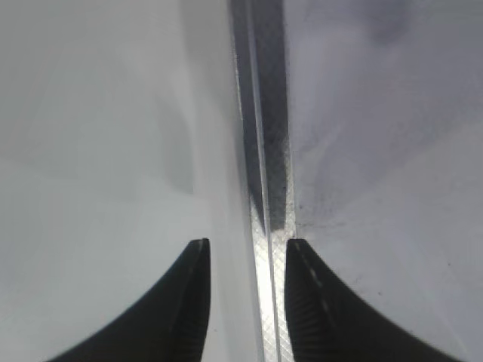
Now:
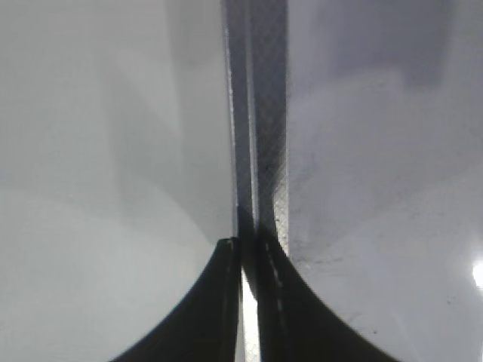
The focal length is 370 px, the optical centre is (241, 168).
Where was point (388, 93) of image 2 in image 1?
[390, 49]
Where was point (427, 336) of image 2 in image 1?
[443, 288]
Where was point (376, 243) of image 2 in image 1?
[387, 195]
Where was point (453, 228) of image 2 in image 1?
[461, 178]
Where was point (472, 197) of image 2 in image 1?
[478, 146]
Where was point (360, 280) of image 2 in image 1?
[374, 231]
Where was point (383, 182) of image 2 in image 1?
[390, 135]
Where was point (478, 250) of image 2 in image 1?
out of view
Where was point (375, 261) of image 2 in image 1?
[387, 212]
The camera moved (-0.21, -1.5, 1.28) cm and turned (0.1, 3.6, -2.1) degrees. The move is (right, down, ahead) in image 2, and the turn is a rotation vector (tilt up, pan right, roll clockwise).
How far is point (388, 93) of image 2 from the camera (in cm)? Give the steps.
In image 1: (390, 49)
Lens distortion: small
Corrected for the turn = (390, 49) rotated by (-0.1, -3.6, 2.1) degrees = (368, 57)
Parallax in y = 57 - 93 = -36 px
Pixels from centre = 57 - 168 = -111 px
Depth = (focal length · move down - pixels from centre · move ahead) / parallax = (370 · (-1.5) - (-111) · 1.28) / (-36) = (-555 - (-142.08)) / (-36) = -412.92 / (-36) = 11.5 cm
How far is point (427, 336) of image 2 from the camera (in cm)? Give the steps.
In image 1: (443, 288)
Lens distortion: small
Corrected for the turn = (443, 288) rotated by (-0.1, -3.6, 2.1) degrees = (410, 292)
Parallax in y = 292 - 336 = -44 px
Pixels from centre = 292 - 168 = 124 px
Depth = (focal length · move down - pixels from centre · move ahead) / parallax = (370 · (-1.5) - 124 · 1.28) / (-44) = (-555 - 158.72) / (-44) = -713.72 / (-44) = 16.2 cm
